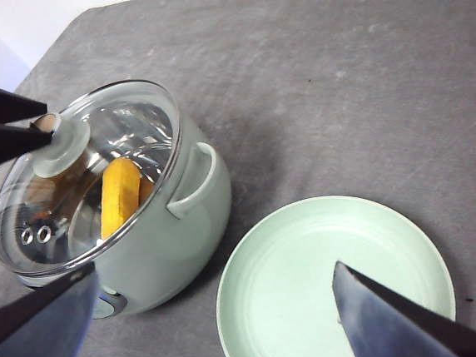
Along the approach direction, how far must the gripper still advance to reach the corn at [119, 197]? About 27.8 cm, forward only.
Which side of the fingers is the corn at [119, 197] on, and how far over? About 10.8 cm left, I think.
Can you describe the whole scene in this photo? On a dark grey surface, a pale grey-green pot with a see-through lid stands on the left, with a yellow object visible through the lid. An empty light green plate lies to the right of it. Dark gripper parts reach in from the bottom edge, and another dark gripper is at the lid's knob on the left.
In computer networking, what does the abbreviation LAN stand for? Local area network
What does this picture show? A pale green pot with a clear lid and a yellow item visible through it sits beside an empty light green plate on a dark grey surface.
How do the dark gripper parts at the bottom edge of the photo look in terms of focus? Blurry, out of focus
